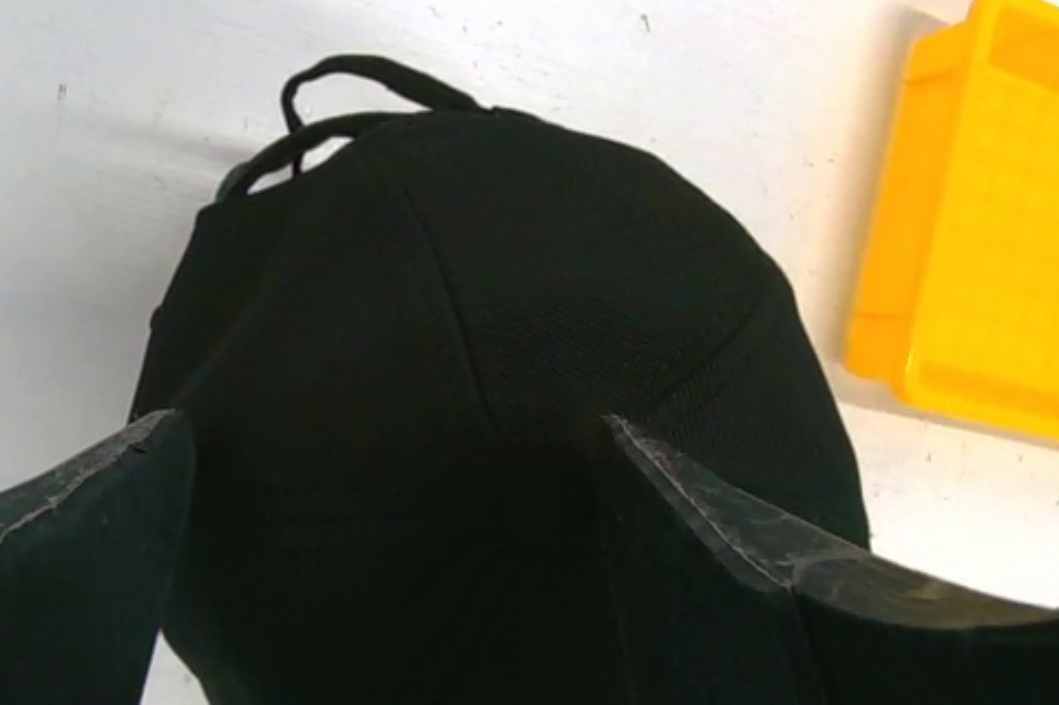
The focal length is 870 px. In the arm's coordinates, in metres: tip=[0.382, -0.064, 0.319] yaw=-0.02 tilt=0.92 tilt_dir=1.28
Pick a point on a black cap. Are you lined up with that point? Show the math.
Black cap: pixel (401, 330)
Where the gripper would land, going straight down: (378, 430)
Gap right in the picture ≈ 0.006 m
Gap up in the picture ≈ 0.018 m
Picture right, in the arm's axes = (cos(yaw), sin(yaw)) = (cos(-0.02), sin(-0.02)) = (1.000, -0.020)
Picture up, in the arm's axes = (-sin(yaw), cos(yaw)) = (0.020, 1.000)
Move = gap right × picture right + gap up × picture up = 0.006 × (1.000, -0.020) + 0.018 × (0.020, 1.000) = (0.006, 0.018) m
Goal = tip + move = (0.382, -0.064) + (0.006, 0.018) = (0.388, -0.046) m
Distance to move = √(0.006² + 0.018²) = 0.019 m
Lined up (within 0.02 m)? 0.019 < 0.02, so yes
